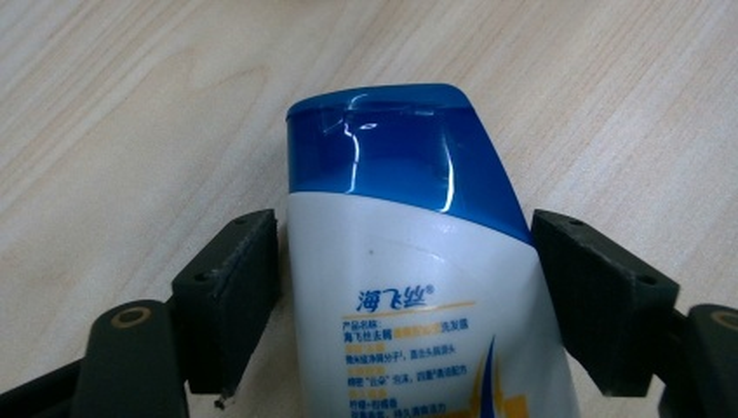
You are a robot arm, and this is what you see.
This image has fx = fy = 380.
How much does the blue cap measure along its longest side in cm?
4.8 cm
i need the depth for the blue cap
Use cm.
7.8 cm
